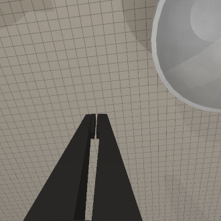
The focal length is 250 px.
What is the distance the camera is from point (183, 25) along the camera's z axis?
19.2 centimetres

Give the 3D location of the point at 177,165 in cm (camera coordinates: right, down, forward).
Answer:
(7.8, 6.5, 29.0)

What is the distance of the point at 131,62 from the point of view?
0.703 ft

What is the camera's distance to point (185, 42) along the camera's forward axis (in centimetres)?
19.9

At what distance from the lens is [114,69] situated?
8.59 inches

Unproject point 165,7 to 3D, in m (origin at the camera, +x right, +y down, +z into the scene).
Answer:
(0.037, -0.071, 0.169)

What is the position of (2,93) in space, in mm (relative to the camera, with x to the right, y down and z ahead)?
(-103, -16, 231)

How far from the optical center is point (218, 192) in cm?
31.9

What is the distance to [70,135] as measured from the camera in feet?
0.859

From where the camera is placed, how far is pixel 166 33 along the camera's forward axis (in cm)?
18.3

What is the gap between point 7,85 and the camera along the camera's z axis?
0.226m

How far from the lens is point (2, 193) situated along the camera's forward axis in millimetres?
317
